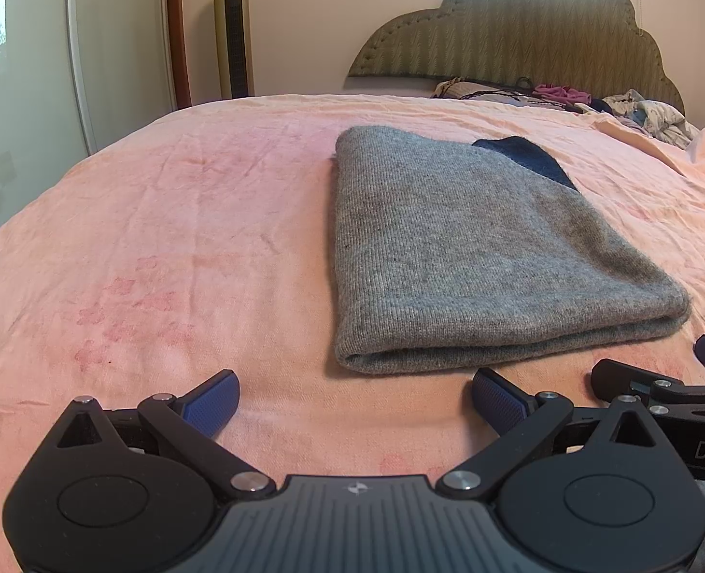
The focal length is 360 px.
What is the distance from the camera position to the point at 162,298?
0.19m

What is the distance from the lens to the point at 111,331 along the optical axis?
0.17 m

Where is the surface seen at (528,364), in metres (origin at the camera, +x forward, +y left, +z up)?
(0.157, -0.084, -0.037)

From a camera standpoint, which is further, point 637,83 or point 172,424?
point 637,83

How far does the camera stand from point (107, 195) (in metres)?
0.32

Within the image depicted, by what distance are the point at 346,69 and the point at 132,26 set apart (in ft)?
2.90

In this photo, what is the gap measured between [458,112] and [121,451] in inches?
26.27

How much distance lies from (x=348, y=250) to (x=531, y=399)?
124 mm

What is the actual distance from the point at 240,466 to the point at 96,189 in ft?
1.35

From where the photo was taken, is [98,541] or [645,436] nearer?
[98,541]

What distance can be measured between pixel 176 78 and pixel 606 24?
2.03m

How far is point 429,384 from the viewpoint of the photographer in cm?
15.1

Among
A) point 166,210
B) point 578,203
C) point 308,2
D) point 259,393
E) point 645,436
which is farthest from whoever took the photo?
point 308,2

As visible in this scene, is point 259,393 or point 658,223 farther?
point 658,223

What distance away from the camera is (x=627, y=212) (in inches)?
11.89

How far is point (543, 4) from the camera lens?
42.71 inches

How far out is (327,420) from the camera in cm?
13.9

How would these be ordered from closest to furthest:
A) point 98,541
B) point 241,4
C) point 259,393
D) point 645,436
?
point 98,541
point 645,436
point 259,393
point 241,4

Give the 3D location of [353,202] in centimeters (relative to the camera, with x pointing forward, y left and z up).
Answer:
(22.2, 0.0, 5.2)

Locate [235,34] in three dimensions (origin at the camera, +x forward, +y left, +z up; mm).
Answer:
(1035, 422, 910)

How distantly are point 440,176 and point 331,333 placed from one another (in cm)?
13.1

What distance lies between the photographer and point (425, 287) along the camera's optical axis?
0.17 m

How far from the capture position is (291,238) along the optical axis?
0.24 metres
